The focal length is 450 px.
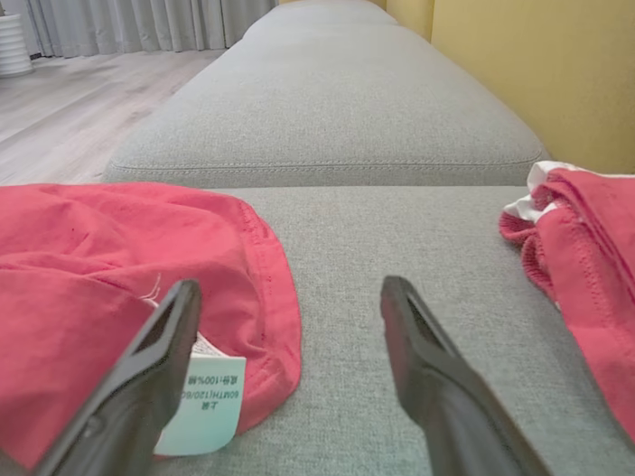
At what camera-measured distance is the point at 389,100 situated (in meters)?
0.59

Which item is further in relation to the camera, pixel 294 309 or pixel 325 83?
pixel 325 83

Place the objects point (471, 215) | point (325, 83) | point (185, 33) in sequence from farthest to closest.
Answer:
point (185, 33) > point (325, 83) > point (471, 215)

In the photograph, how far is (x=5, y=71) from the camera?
8.777ft

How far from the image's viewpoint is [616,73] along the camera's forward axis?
466mm

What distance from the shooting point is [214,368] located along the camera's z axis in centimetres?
13.5

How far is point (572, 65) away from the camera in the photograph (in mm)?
541

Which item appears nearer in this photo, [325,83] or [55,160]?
[325,83]

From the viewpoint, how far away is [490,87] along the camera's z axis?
806 millimetres

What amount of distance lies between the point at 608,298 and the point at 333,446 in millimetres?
116

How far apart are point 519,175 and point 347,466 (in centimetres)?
43.6

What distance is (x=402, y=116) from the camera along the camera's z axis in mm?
543

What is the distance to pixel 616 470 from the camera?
0.14 metres

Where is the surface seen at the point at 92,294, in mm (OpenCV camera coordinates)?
(-74, 18, 141)

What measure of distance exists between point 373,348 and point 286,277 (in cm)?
5.8

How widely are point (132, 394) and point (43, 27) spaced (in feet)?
13.51

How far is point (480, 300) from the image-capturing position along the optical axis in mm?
213

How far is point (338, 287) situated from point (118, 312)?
4.22 inches

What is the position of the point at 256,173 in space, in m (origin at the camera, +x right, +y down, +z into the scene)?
(-0.069, -0.071, 0.495)

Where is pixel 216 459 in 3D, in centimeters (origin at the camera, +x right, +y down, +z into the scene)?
(-3.3, 7.2, 14.0)

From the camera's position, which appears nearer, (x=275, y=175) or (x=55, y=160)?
(x=275, y=175)

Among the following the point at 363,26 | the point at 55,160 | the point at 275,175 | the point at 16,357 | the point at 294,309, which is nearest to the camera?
the point at 16,357

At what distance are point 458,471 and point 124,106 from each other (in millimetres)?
2240
